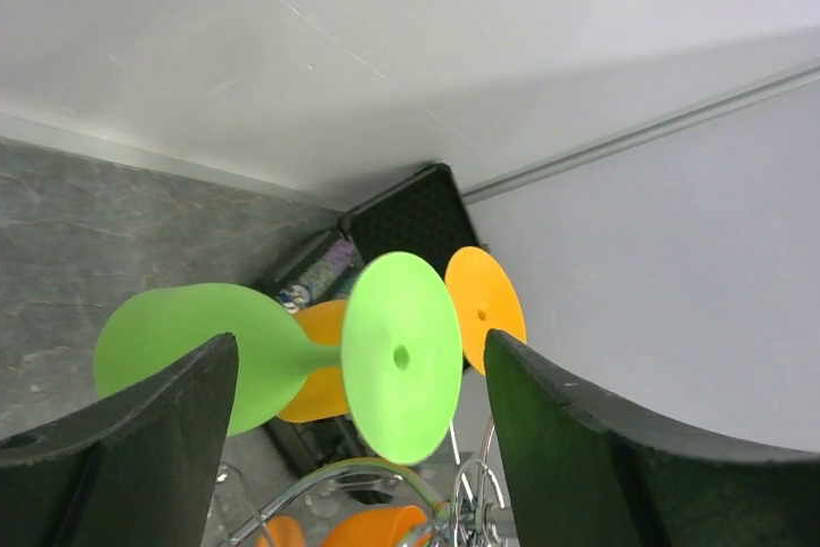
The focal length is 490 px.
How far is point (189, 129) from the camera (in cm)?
51.9
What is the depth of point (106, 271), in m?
0.45
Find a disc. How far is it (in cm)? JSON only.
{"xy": [400, 327], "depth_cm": 18.1}
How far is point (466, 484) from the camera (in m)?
0.23
